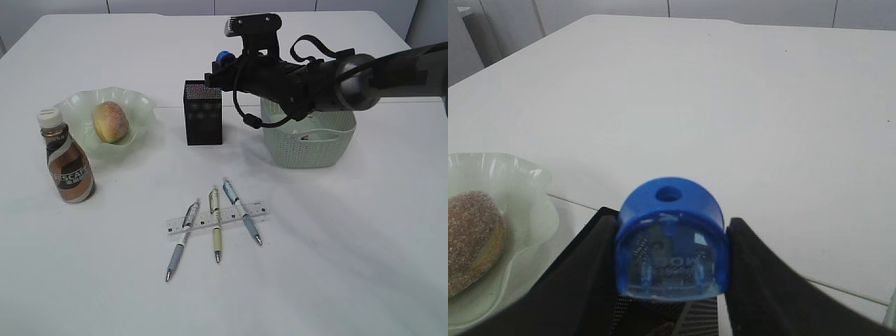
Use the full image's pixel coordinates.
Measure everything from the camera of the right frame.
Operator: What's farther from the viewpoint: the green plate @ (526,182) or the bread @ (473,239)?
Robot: green plate
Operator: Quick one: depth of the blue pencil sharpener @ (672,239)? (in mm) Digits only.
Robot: 100
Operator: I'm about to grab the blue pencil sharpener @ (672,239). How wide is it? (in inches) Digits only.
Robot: 1.3
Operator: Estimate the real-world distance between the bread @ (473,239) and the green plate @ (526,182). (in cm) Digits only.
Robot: 7.7
